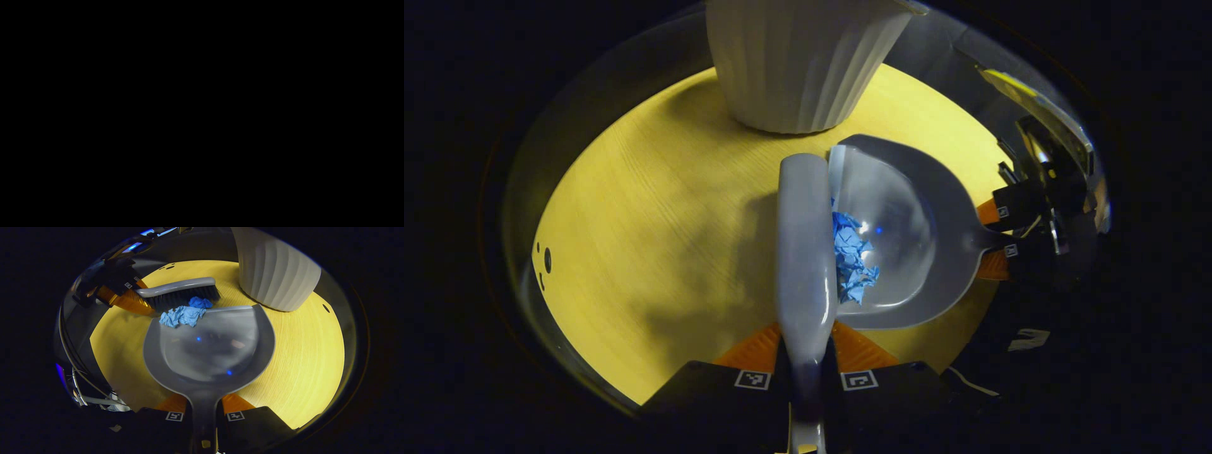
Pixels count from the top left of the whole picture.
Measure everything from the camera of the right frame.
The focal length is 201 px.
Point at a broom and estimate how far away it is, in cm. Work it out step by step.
Location: (802, 252)
Edge pixels: (776, 306), (838, 302)
Size in pixels = sqrt((838 - 776)**2 + (306 - 302)**2) = 62 px
Real size ~ 3.3 cm
Depth = focal length * real size / size in pixels = 201 * 3.3 / 62 = 10.7 cm
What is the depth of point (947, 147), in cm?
24.5
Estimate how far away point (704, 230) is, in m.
0.186
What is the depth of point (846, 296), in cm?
16.1
